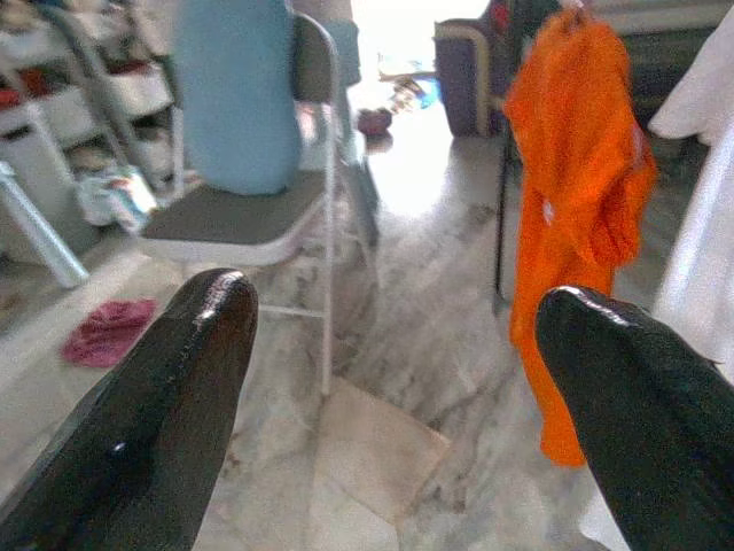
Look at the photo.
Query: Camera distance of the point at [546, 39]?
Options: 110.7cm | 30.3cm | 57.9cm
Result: 57.9cm
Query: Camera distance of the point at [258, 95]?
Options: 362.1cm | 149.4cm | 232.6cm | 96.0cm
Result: 96.0cm
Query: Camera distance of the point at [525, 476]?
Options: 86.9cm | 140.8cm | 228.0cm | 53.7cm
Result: 86.9cm
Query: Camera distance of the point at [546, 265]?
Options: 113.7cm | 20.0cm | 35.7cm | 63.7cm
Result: 63.7cm
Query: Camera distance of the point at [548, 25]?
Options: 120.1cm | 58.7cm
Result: 58.7cm
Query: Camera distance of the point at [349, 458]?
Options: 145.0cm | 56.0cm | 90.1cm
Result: 90.1cm
